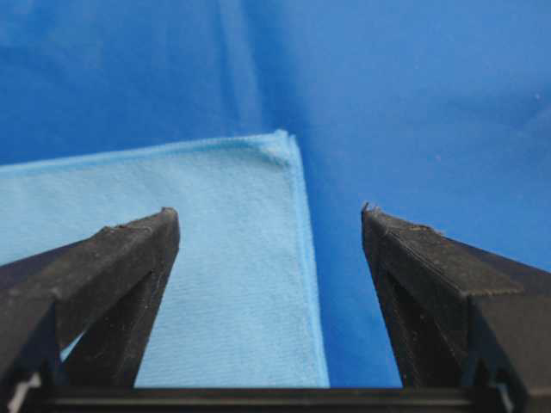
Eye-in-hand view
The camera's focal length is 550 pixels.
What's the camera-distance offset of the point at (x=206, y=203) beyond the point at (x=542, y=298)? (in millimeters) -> 156 mm
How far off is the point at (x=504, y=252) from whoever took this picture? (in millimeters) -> 232 mm
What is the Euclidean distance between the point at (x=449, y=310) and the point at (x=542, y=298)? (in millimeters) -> 16 mm
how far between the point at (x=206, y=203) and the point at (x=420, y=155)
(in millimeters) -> 99 mm
